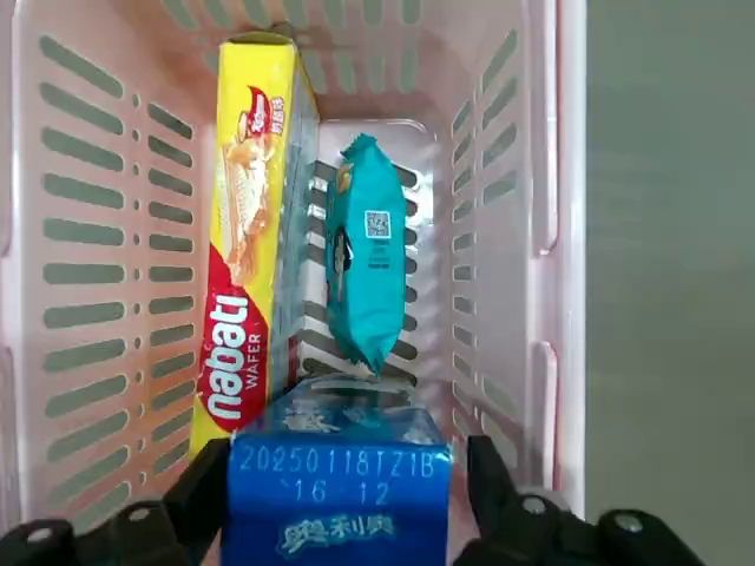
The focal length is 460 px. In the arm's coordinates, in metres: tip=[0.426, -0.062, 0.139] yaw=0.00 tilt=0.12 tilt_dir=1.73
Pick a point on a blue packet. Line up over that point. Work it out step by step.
Blue packet: pixel (340, 491)
Where the gripper would land: (354, 444)
Gap right in the image ≈ -0.001 m
Gap up in the image ≈ 0.002 m
Image right, in the arm's axes = (cos(yaw), sin(yaw)) = (cos(0.00), sin(0.00)) = (1.000, 0.000)
Image up, in the arm's axes = (-sin(yaw), cos(yaw)) = (0.000, 1.000)
Move = gap right · image right + gap up · image up = -0.001 · (1.000, 0.000) + 0.002 · (0.000, 1.000) = (-0.001, 0.002) m
Goal = tip + move = (0.426, -0.062) + (-0.001, 0.002) = (0.425, -0.060) m
Distance to move = √((-0.001)² + 0.002²) = 0.002 m
Lined up already (within 0.02 m)? 0.002 < 0.02, so yes
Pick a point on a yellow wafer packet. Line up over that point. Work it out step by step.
Yellow wafer packet: pixel (253, 236)
Where the gripper would land: (354, 444)
Gap right in the image ≈ -0.046 m
Gap up in the image ≈ 0.076 m
Image right, in the arm's axes = (cos(yaw), sin(yaw)) = (cos(0.00), sin(0.00)) = (1.000, 0.000)
Image up, in the arm's axes = (-sin(yaw), cos(yaw)) = (0.000, 1.000)
Move = gap right · image right + gap up · image up = -0.046 · (1.000, 0.000) + 0.076 · (0.000, 1.000) = (-0.046, 0.076) m
Goal = tip + move = (0.426, -0.062) + (-0.046, 0.076) = (0.380, 0.014) m
Distance to move = √((-0.046)² + 0.076²) = 0.089 m
Lined up already (within 0.02 m)? 0.089 ≥ 0.02, so no
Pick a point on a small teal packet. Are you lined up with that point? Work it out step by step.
Small teal packet: pixel (366, 264)
Where the gripper would land: (354, 444)
Gap right in the image ≈ 0.000 m
Gap up in the image ≈ 0.066 m
Image right, in the arm's axes = (cos(yaw), sin(yaw)) = (cos(0.00), sin(0.00)) = (1.000, 0.000)
Image up, in the arm's axes = (-sin(yaw), cos(yaw)) = (0.000, 1.000)
Move = gap right · image right + gap up · image up = 0.000 · (1.000, 0.000) + 0.066 · (0.000, 1.000) = (0.000, 0.066) m
Goal = tip + move = (0.426, -0.062) + (0.000, 0.066) = (0.426, 0.004) m
Distance to move = √(0.000² + 0.066²) = 0.066 m
Lined up (within 0.02 m)? 0.066 ≥ 0.02, so no
